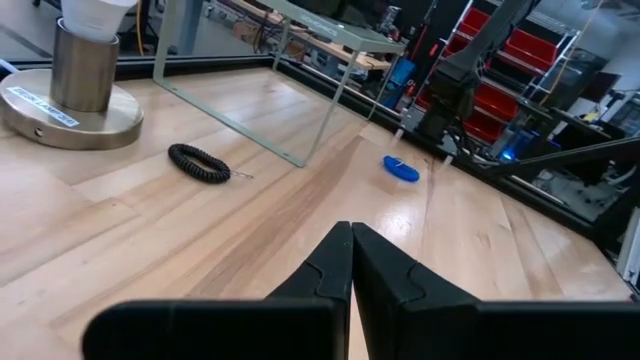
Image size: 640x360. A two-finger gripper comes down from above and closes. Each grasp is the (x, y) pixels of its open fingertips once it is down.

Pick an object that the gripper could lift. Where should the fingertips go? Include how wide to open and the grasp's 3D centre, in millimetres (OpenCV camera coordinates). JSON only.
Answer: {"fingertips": [[158, 161], [236, 172]], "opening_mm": 69, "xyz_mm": [-112, -14, 294]}

